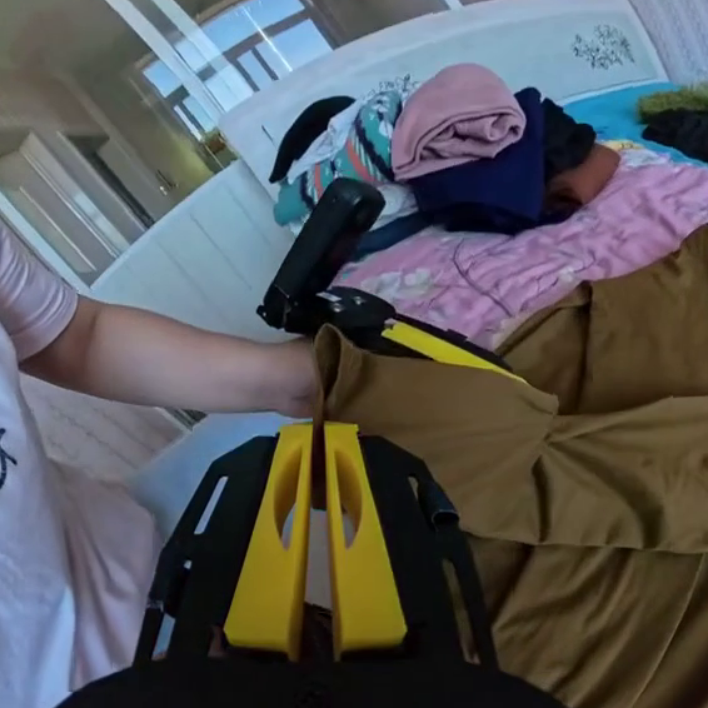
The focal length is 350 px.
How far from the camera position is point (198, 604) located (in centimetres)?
5.2

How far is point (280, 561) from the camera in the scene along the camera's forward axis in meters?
0.064

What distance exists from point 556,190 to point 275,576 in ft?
2.582

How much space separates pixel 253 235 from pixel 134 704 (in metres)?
1.663

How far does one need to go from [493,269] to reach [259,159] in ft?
3.582

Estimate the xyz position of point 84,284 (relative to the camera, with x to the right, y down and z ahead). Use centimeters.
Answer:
(-127.1, -39.6, 137.1)

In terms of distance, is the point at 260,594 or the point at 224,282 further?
the point at 224,282

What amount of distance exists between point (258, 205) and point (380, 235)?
791 millimetres

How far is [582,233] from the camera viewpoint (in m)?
0.569

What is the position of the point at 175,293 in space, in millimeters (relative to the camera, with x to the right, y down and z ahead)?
(-843, -320, 1549)

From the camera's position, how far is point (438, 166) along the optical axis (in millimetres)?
671

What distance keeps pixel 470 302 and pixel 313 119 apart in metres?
0.607

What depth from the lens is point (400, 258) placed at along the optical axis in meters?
0.796

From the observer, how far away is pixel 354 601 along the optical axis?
57 millimetres

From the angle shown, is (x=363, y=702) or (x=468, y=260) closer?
(x=363, y=702)

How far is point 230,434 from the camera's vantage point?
52.2 centimetres

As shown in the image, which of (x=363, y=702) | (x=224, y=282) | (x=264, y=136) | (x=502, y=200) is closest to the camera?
(x=363, y=702)

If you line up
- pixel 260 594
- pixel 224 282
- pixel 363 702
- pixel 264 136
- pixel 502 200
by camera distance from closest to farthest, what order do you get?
pixel 363 702 < pixel 260 594 < pixel 502 200 < pixel 264 136 < pixel 224 282

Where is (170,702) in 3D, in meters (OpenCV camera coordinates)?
(-0.026, 0.051, 0.029)

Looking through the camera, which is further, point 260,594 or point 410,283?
point 410,283

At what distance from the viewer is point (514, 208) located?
612mm

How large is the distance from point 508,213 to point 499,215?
2.1 centimetres

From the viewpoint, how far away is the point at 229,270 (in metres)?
1.576
